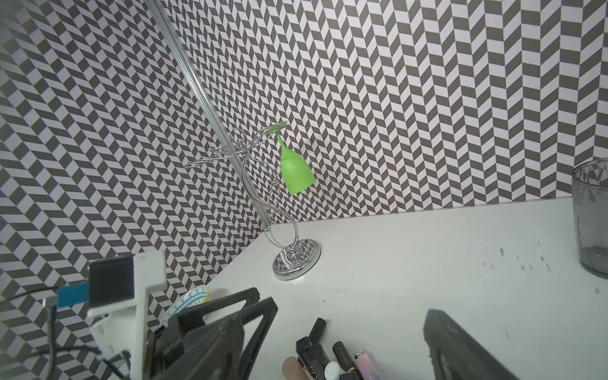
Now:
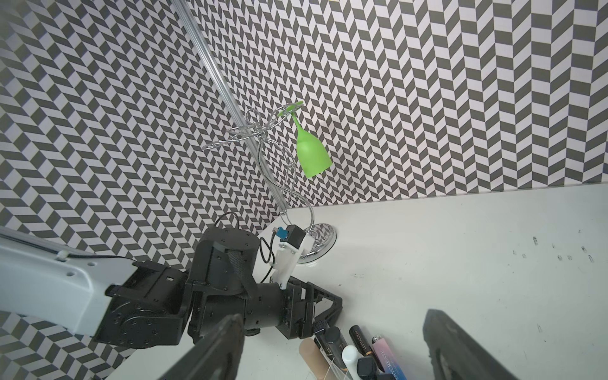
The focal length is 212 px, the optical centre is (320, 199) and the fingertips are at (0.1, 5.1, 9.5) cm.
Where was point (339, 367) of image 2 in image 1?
out of view
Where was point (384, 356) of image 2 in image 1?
[367, 371]
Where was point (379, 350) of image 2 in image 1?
[362, 365]
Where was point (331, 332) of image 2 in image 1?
[314, 350]
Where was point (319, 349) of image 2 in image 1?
[302, 368]
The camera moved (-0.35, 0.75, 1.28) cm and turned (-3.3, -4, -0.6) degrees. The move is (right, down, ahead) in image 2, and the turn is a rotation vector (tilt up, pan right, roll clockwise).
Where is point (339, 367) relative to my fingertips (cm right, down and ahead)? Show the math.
In image 1: out of view, so can't triangulate
Depth by eye ≈ 27.8 cm
Right of the camera ≈ 2.4 cm
Down from the camera ≈ 20.5 cm
Offset = (right, down, depth) - fingertips = (2.4, 20.5, 27.8) - (0.1, 5.1, 9.5) = (2.3, 15.4, 18.3) cm
Would closing now pinch that exact spot? no
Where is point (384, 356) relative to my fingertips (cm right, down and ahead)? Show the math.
In image 1: (367, 371)
Lens distortion: small
Without the rotation = (367, 371) rotated by (3.3, 4, 0.6) degrees = (379, 355)
Parallax in x = 379 - 384 = -5 px, too small to triangulate
Depth by eye ≈ 29.2 cm
Right of the camera ≈ 8.7 cm
Down from the camera ≈ 20.2 cm
Offset = (right, down, depth) - fingertips = (8.7, 20.2, 29.2) - (0.1, 5.1, 9.5) = (8.6, 15.1, 19.7) cm
Would closing now pinch that exact spot? no
